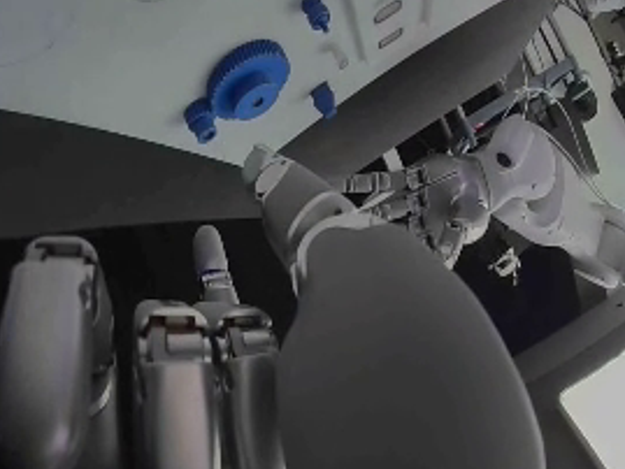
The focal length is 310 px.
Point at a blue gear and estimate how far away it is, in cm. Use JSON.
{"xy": [247, 84], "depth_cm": 19.3}
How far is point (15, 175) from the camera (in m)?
0.152
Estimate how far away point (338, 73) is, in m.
0.261
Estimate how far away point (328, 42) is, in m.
0.213
